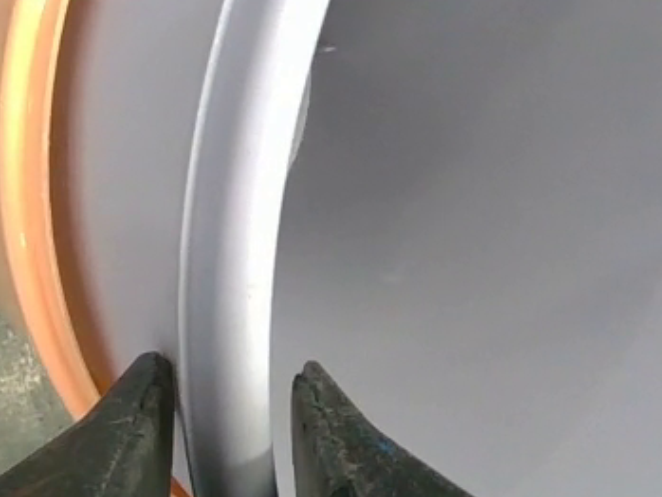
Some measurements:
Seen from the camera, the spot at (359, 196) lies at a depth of 12 in.
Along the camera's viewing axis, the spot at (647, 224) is 11 in out.
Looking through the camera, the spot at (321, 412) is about 4 in away.
